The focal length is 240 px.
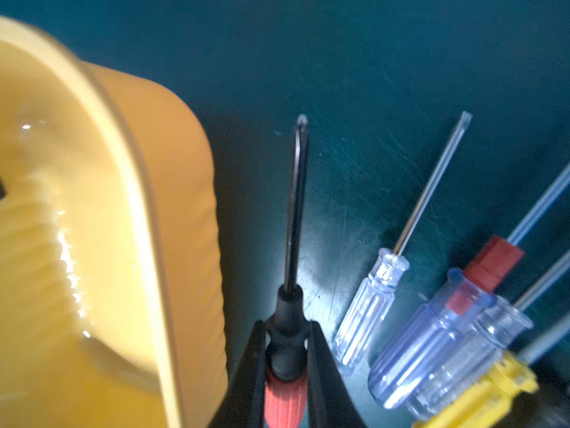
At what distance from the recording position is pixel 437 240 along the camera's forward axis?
0.413 ft

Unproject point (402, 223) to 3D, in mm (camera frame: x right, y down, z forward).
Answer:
(61, 5, 129)

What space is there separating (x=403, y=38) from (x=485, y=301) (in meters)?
0.120

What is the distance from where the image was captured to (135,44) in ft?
0.517

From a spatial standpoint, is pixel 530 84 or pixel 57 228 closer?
pixel 530 84

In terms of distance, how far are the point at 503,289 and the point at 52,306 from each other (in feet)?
0.952

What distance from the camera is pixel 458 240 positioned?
123mm

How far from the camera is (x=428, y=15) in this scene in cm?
11.0

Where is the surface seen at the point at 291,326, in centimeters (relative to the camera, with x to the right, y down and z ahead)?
(0.2, 3.6, 8.3)

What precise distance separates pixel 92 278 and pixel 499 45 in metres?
0.274

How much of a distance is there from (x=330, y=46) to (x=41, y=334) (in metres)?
0.268

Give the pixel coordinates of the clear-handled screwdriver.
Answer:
(376, 307)

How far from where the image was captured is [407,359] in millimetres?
130

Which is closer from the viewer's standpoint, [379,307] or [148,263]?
[148,263]

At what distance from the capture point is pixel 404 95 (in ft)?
0.388

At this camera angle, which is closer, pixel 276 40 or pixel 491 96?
pixel 491 96

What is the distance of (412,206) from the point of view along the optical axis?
12.6 cm

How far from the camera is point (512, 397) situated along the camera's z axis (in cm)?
11.9
